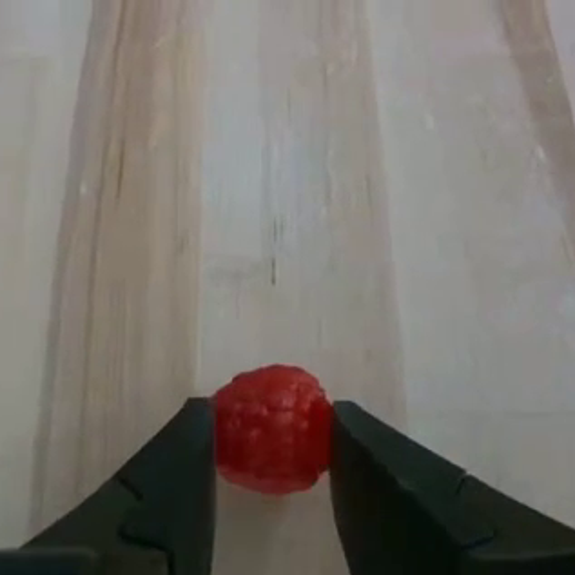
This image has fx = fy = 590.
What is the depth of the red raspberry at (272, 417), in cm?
10.7
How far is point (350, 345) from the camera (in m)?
0.127
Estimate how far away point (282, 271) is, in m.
0.135
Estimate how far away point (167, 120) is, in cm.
15.4
